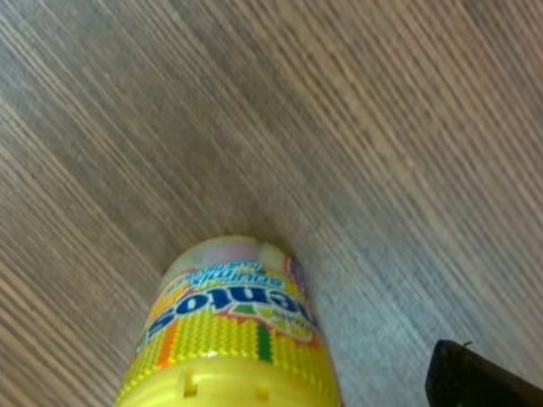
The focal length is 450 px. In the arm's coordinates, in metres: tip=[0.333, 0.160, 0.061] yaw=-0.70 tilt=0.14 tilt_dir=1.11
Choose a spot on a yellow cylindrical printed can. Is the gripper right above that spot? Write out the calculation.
Yellow cylindrical printed can: at (232, 385)
Going straight down, the gripper lands at: (210, 355)
Gap right in the picture: about 0.005 m
Gap up in the picture: about -0.003 m
Picture right, in the arm's axes = (cos(yaw), sin(yaw)) = (cos(-0.70), sin(-0.70)) = (0.765, -0.644)
Picture up, in the arm's axes = (-sin(yaw), cos(yaw)) = (0.644, 0.765)
Move = gap right * picture right + gap up * picture up = 0.005 * (0.765, -0.644) + (-0.003) * (0.644, 0.765) = (0.002, -0.006) m
Goal = tip + move = (0.333, 0.160) + (0.002, -0.006) = (0.335, 0.154) m
Length of the move = sqrt(0.002^2 + (-0.006)^2) = 0.006 m
Lined up (within 0.02 m)? 0.006 < 0.02, so yes
